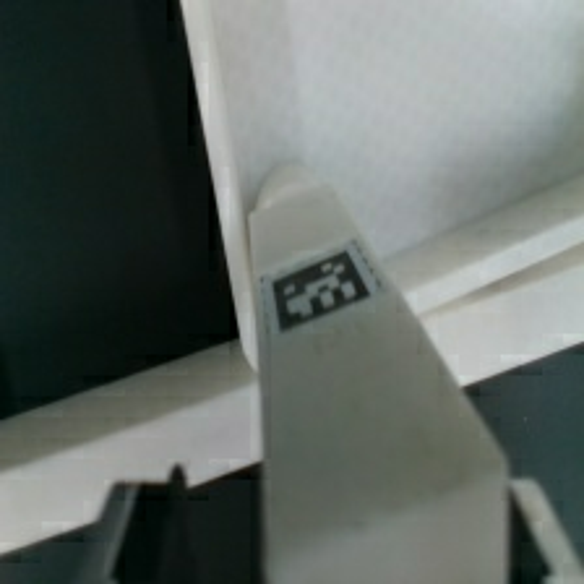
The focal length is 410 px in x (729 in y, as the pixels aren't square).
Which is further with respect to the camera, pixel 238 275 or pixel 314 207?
pixel 238 275

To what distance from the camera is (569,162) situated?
0.188 metres

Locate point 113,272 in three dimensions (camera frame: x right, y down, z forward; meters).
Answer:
(-0.079, -0.004, 0.179)

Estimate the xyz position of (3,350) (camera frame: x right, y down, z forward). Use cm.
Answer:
(-12.8, 1.6, 18.1)

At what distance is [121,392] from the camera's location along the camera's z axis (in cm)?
18.1

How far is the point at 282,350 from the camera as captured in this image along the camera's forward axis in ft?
0.268

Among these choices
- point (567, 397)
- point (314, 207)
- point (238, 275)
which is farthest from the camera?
point (567, 397)

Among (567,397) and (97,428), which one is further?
(567,397)

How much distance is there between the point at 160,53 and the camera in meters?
0.164

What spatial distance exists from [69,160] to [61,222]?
0.016 m

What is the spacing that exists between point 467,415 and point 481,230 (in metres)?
0.137

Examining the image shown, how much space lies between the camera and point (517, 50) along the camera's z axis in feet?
0.578

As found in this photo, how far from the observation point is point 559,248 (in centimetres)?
16.8

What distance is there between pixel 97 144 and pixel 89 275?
32 mm

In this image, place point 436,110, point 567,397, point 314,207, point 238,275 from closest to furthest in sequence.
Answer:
1. point 314,207
2. point 238,275
3. point 436,110
4. point 567,397

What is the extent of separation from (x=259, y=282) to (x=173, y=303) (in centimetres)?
9.0

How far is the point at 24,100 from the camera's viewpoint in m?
0.163

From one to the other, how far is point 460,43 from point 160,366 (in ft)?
0.501

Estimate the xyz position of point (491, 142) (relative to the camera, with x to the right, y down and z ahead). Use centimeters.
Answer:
(8.6, -3.6, 18.3)

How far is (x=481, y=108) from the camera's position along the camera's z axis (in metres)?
0.179

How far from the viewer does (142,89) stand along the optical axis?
0.545ft

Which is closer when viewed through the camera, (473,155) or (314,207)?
(314,207)

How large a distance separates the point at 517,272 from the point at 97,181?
0.173 meters
